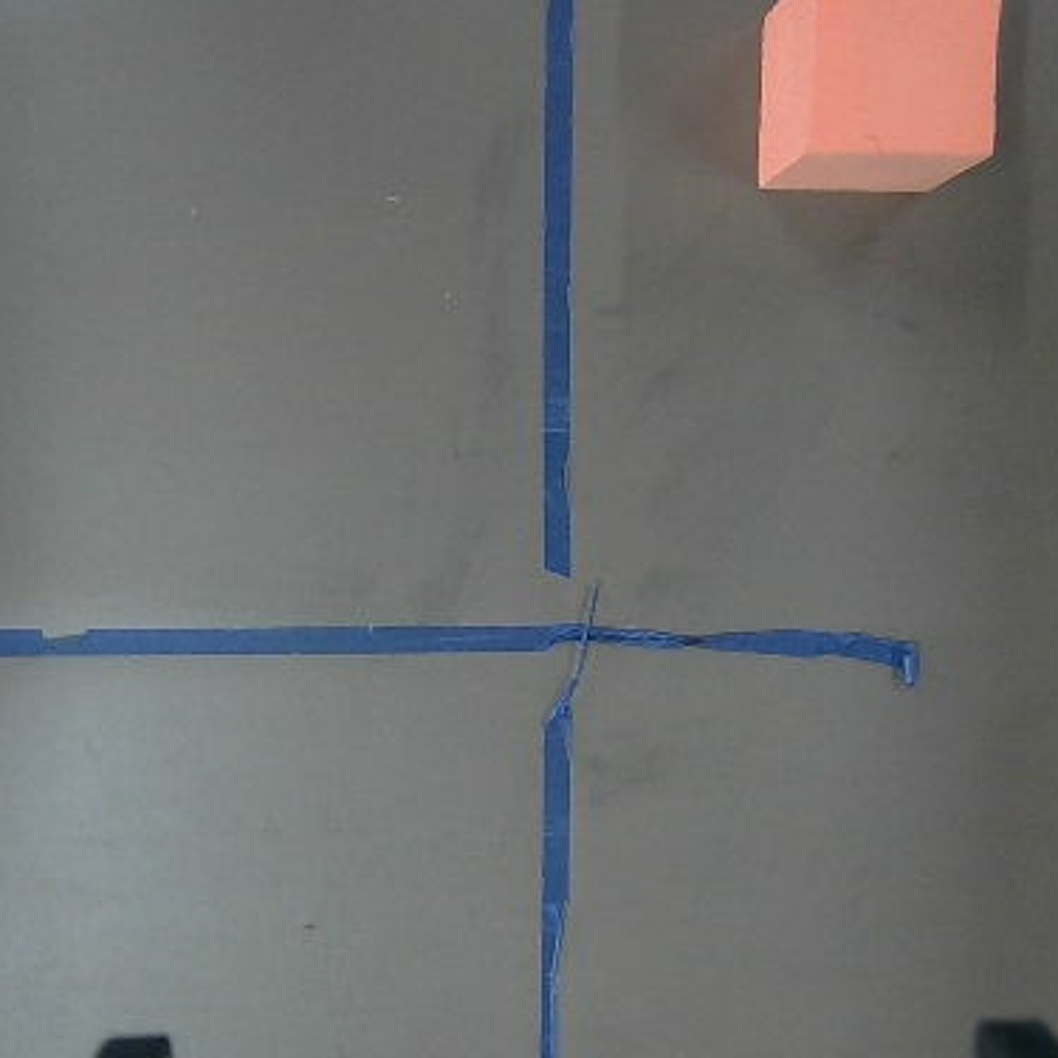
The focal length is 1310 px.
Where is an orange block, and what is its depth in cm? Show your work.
Position in the image: (878, 46)
Edges: (764, 70), (995, 77)
Size in pixels = sqrt((995 - 764)^2 + (77 - 70)^2) = 231 px
Physical size: about 7.7 cm
Depth = focal length * physical size / size in pixels = 1310 * 7.7 / 231 = 43.7 cm
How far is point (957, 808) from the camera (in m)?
0.496
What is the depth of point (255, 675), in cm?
48.4
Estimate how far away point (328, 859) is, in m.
0.492
